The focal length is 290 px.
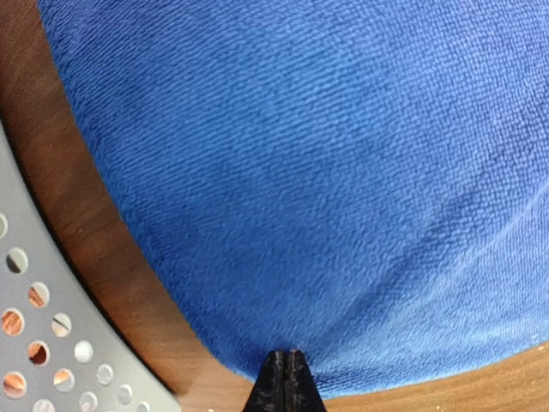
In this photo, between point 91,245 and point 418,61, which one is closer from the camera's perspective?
point 418,61

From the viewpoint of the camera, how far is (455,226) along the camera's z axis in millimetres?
64

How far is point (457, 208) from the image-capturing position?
6.2 cm

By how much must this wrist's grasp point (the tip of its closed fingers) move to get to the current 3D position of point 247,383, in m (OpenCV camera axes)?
(-0.016, 0.022, 0.020)

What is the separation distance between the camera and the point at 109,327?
10.9cm

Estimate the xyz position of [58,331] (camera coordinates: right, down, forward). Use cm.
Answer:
(-8.6, 4.5, 8.2)

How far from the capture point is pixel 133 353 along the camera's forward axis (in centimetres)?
12.2

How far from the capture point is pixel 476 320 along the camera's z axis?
0.074 metres

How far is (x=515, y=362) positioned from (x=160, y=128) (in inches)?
6.10

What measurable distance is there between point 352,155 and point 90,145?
7.3 centimetres

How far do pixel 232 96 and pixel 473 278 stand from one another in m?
0.080

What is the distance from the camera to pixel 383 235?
70 millimetres

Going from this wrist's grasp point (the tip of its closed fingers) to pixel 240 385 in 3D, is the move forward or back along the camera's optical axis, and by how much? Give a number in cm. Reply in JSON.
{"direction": "forward", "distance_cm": 2.2}

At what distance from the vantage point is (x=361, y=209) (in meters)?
0.068

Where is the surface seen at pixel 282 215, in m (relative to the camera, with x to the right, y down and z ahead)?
(0.000, 0.000, 0.072)

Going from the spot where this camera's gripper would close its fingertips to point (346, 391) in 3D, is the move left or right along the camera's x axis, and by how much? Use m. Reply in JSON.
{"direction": "right", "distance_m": 0.024}

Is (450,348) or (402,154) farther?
(450,348)

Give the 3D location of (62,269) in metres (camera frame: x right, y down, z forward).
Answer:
(-0.089, 0.022, 0.093)

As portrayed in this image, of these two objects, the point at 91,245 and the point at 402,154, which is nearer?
the point at 402,154

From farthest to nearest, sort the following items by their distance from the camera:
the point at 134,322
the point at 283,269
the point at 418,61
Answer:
the point at 134,322 → the point at 283,269 → the point at 418,61

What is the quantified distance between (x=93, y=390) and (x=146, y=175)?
0.312 feet

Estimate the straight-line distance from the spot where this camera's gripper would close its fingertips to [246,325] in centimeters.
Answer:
2.1

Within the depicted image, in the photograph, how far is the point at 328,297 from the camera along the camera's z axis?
3.15 inches

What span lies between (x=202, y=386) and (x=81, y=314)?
68 millimetres

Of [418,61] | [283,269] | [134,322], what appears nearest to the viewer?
[418,61]

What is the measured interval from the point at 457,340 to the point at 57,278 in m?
0.150

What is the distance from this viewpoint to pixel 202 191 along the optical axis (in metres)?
0.073
